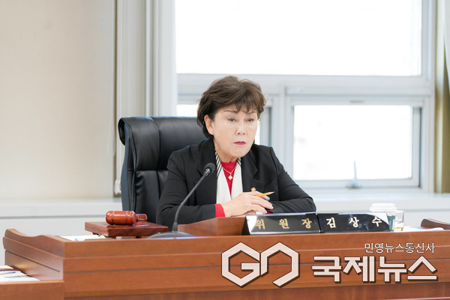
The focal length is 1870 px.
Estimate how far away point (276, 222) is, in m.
5.543
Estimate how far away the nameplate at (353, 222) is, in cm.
565.1
